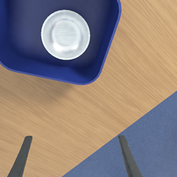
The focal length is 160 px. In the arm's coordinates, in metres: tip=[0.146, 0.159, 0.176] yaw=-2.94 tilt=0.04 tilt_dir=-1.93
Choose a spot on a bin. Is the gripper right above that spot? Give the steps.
Bin: pixel (28, 46)
Going straight down, the gripper lands at: (73, 50)
Gap right in the picture ≈ -0.089 m
Gap up in the picture ≈ 0.004 m
Picture right, in the arm's axes = (cos(yaw), sin(yaw)) = (cos(-2.94), sin(-2.94)) = (-0.980, -0.200)
Picture up, in the arm's axes = (-sin(yaw), cos(yaw)) = (0.200, -0.980)
Move = gap right × picture right + gap up × picture up = -0.089 × (-0.980, -0.200) + 0.004 × (0.200, -0.980) = (0.088, 0.014) m
Goal = tip + move = (0.146, 0.159) + (0.088, 0.014) = (0.234, 0.173) m
Length of the move = √(0.088² + 0.014²) = 0.089 m
Lined up (within 0.02 m)? 0.089 ≥ 0.02, so no
